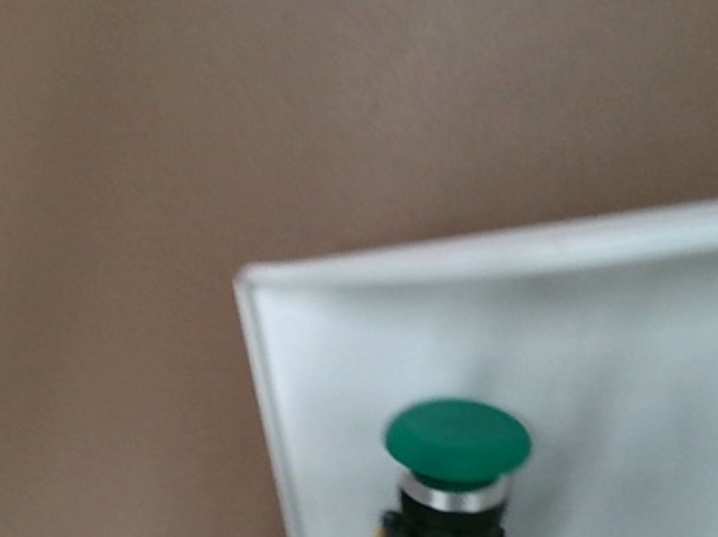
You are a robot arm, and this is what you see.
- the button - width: 0.040 m
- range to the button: 0.202 m
